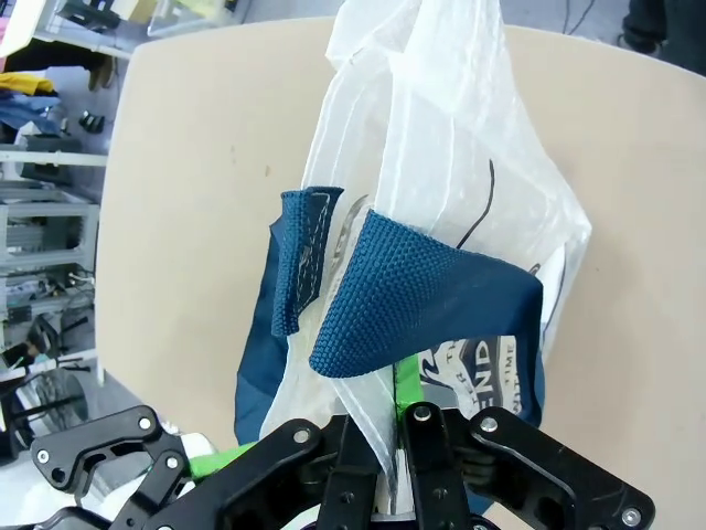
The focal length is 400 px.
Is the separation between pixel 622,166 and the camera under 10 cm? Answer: No
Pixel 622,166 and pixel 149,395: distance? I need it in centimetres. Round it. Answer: 76 cm
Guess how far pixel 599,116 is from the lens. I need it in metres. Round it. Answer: 0.29 m
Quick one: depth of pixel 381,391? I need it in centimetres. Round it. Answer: 11 cm
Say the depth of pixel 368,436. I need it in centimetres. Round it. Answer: 10 cm
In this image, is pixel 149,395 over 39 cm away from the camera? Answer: Yes
